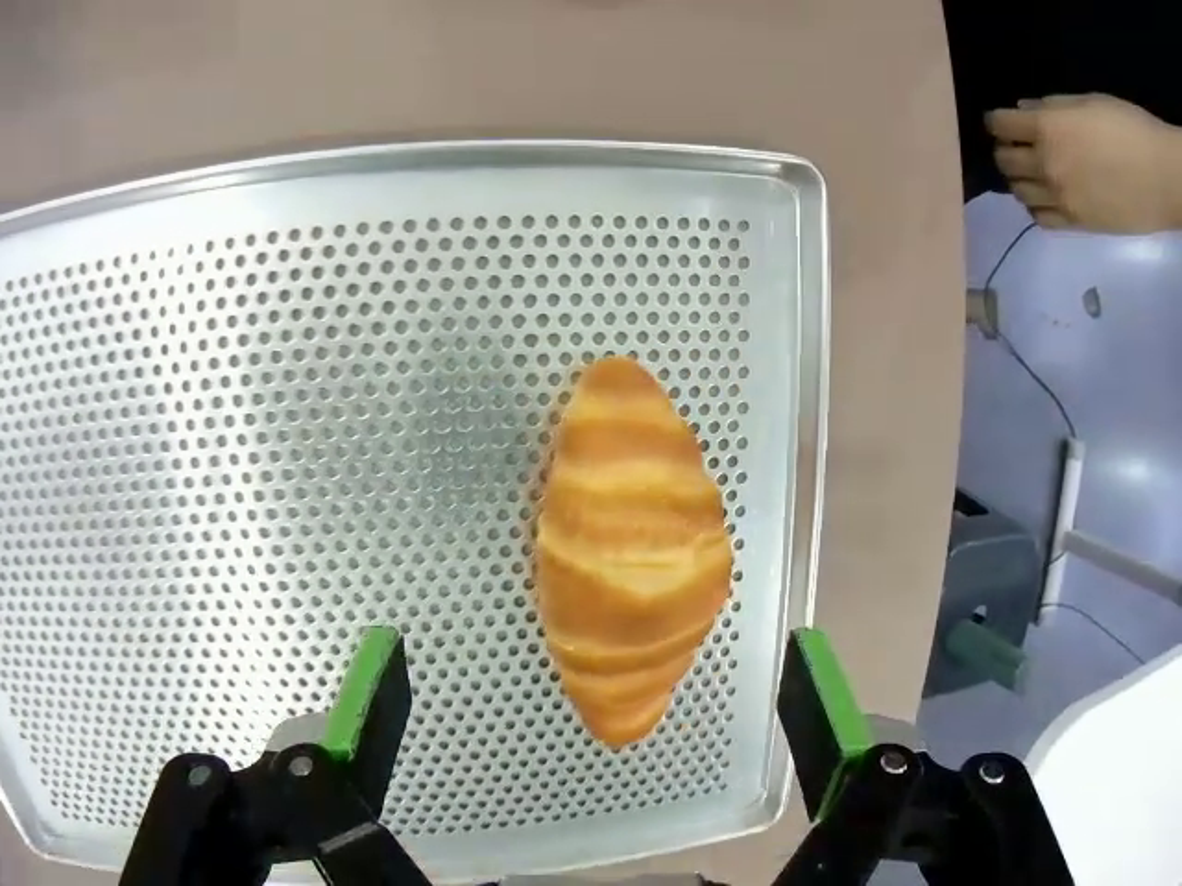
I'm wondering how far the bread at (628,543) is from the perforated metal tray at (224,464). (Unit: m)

About 0.15 m.

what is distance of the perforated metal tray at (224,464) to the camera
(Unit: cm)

About 22 cm.

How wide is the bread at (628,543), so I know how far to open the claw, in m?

About 0.07 m.

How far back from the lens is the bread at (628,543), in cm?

About 21 cm.

